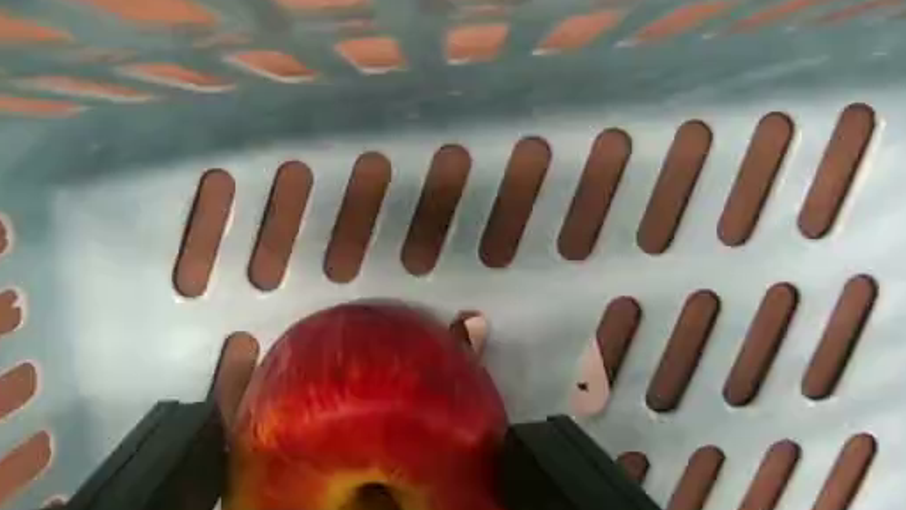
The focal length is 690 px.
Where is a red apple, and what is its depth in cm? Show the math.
Position in the image: (363, 394)
Edges: (229, 461), (494, 461)
Size in pixels = 494 - 229 = 265 px
Physical size ≈ 5.3 cm
Depth = focal length · physical size / size in pixels = 690 · 5.3 / 265 = 13.8 cm
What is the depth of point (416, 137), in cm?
18.6
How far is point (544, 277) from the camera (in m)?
0.19
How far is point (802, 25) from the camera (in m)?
0.16
